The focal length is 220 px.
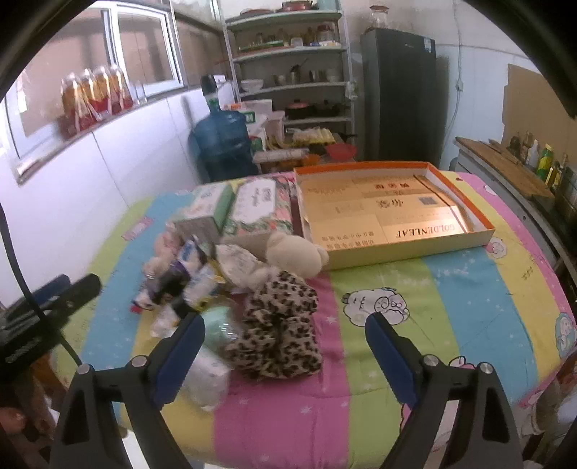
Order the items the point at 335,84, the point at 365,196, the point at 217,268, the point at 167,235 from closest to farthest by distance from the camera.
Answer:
1. the point at 217,268
2. the point at 167,235
3. the point at 365,196
4. the point at 335,84

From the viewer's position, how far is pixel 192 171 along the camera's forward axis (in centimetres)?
92.3

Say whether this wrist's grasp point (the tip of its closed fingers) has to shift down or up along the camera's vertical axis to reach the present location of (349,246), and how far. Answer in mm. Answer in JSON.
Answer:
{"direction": "up", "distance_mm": 44}

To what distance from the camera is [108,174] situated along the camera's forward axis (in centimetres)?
42.8

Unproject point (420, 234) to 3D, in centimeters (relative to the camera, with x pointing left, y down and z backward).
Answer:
(-19.5, -2.5, -27.7)

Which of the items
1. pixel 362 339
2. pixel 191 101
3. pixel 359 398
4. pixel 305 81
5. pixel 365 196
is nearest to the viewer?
pixel 359 398

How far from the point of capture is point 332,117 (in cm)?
171.8

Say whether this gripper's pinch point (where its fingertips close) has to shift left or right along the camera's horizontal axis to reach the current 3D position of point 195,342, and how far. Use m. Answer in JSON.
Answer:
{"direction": "left", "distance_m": 0.046}

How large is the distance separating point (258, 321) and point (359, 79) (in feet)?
7.61

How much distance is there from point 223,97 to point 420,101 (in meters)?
1.62

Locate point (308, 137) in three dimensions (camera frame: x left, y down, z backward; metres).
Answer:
(-0.149, -0.768, -1.335)

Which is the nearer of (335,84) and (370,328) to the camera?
(370,328)

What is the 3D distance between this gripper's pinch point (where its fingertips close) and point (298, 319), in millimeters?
46

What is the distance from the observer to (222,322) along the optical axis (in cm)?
19.0

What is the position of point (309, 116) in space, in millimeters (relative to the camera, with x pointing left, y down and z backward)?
(-218, -1244, -1754)

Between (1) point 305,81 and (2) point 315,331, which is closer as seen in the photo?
(2) point 315,331

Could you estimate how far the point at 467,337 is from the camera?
16.7 cm

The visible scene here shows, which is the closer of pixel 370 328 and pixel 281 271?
pixel 370 328

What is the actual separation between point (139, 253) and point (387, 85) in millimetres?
1947

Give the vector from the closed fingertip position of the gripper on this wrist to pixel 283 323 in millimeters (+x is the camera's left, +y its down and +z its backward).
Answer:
(3, 21, -43)

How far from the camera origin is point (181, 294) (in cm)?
21.8

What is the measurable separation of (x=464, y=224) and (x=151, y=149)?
89.5cm

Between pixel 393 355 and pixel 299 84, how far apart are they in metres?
2.06

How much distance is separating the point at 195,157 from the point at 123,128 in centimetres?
50.2

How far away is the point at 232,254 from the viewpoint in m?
0.24

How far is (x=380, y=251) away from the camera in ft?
0.80

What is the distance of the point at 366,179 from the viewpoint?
1.314 feet
